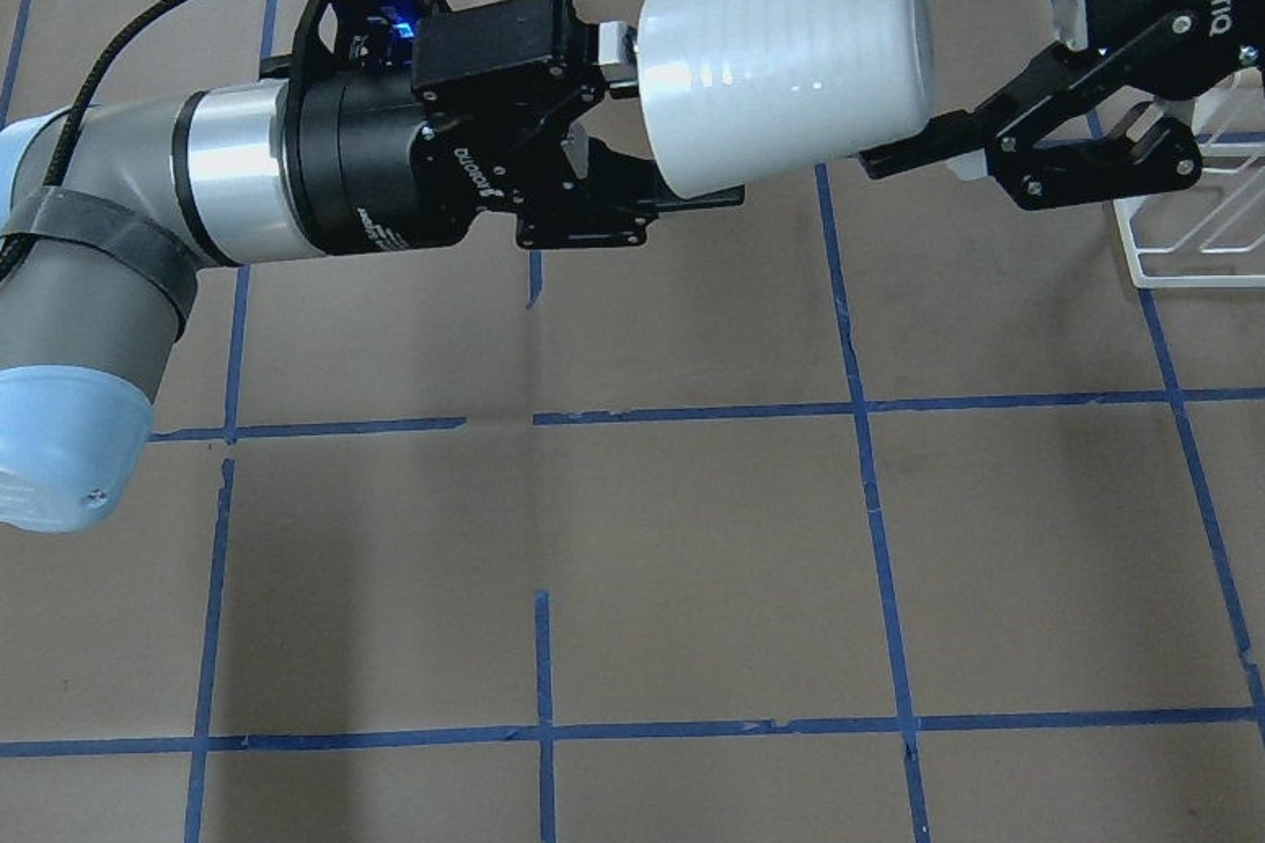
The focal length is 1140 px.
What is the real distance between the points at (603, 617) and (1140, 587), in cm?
37.7
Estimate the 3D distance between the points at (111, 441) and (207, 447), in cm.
46.3
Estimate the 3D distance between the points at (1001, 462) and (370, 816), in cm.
52.4
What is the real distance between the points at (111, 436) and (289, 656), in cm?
41.2
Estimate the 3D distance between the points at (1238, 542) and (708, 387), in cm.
39.1
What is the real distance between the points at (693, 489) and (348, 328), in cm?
30.7
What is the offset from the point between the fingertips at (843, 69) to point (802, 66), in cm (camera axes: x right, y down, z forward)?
-1.9, 0.6, -2.0
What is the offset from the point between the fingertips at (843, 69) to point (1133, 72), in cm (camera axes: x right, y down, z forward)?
8.5, 0.8, -2.0
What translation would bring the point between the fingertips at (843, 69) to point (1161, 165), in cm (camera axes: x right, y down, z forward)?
10.5, 3.2, 0.0
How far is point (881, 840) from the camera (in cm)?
74.4
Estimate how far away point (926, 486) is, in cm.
84.4
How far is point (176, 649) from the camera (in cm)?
82.6
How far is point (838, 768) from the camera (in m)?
0.768
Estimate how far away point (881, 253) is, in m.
0.931
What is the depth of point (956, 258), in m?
0.919
